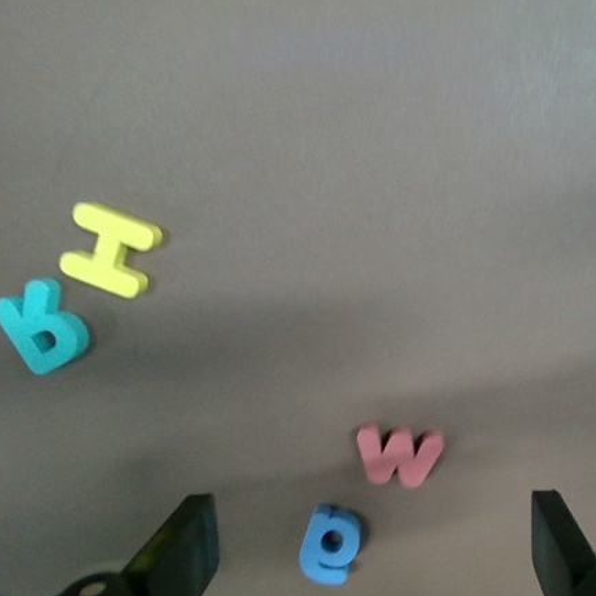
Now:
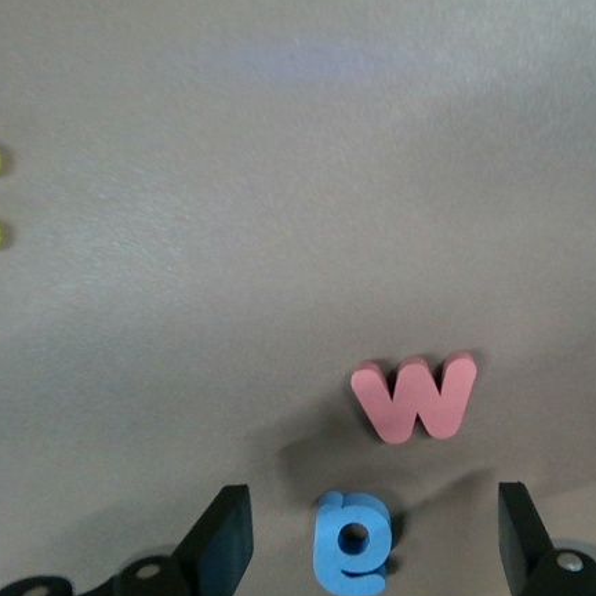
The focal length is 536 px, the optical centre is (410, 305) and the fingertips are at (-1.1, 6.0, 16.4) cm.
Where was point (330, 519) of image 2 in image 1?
[320, 523]
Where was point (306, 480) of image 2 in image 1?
[308, 494]
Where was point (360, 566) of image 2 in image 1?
[332, 561]
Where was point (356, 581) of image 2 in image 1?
[327, 571]
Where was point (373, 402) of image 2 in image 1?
[368, 450]
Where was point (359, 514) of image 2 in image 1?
[340, 525]
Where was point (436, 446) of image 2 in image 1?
[404, 492]
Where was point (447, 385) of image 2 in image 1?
[421, 451]
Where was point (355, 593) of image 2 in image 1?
[323, 580]
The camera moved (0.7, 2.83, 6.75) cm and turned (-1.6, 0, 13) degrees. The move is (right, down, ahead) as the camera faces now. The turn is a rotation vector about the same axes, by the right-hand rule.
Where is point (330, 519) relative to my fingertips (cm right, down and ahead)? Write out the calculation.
In image 1: (320, 523)
Lens distortion: small
Without the rotation = (320, 523) rotated by (1.6, 0, -13) degrees = (370, 520)
Disparity in x = 370 - 330 = 40 px
Pixels from centre = 370 - 410 = -40 px
Depth = (focal length * move right - pixels from centre * move ahead) / disparity = (536 * 0.7 - (-40) * 6.75) / 40 = (375.2 - (-270)) / 40 = 645.2 / 40 = 16.1 cm
Right of the camera = (x - centre x) * depth / focal length = (330 - 410) * 16.1 / 536 = -2.4 cm
Down from the camera = (y - centre y) * depth / focal length = (519 - 305) * 16.1 / 536 = 6.4 cm
From the fingertips = (right, down, depth) - fingertips = (-2.4, 6.4, 16.1) - (-1.1, 6.0, 16.4) = (-1.3, 0.4, -0.3) cm
Is that point where the fingertips would close? yes
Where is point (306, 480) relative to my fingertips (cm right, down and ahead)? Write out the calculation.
In image 1: (308, 494)
Lens distortion: small
Without the rotation = (308, 494) rotated by (1.6, 0, -13) degrees = (352, 495)
Disparity in x = 352 - 306 = 46 px
Pixels from centre = 352 - 410 = -58 px
Depth = (focal length * move right - pixels from centre * move ahead) / disparity = (536 * 0.7 - (-58) * 6.75) / 46 = (375.2 - (-391.5)) / 46 = 766.7 / 46 = 16.7 cm
Right of the camera = (x - centre x) * depth / focal length = (306 - 410) * 16.7 / 536 = -3.2 cm
Down from the camera = (y - centre y) * depth / focal length = (480 - 305) * 16.7 / 536 = 5.5 cm
From the fingertips = (right, down, depth) - fingertips = (-3.2, 5.5, 16.7) - (-1.1, 6.0, 16.4) = (-2.1, -0.5, 0.3) cm
Is that point where the fingertips would close? maybe
